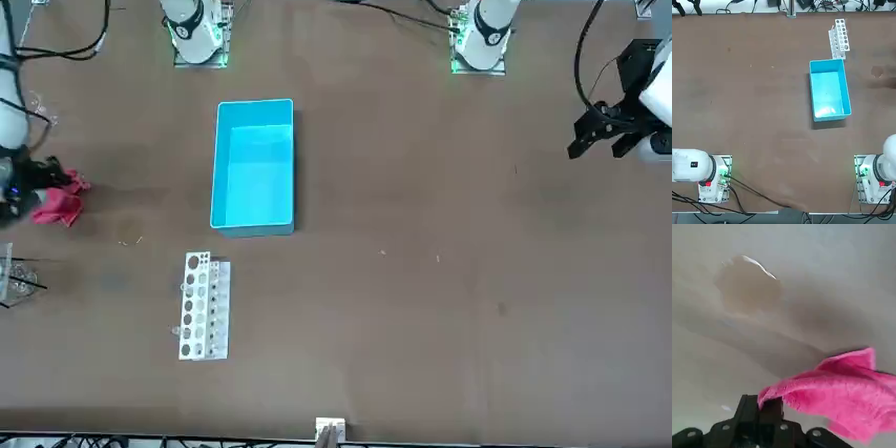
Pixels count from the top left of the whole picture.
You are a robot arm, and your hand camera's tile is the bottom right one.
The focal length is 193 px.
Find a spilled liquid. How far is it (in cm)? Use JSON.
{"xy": [748, 284], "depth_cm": 26.3}
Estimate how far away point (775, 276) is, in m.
0.254
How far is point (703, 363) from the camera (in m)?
0.330
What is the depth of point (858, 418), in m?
0.299
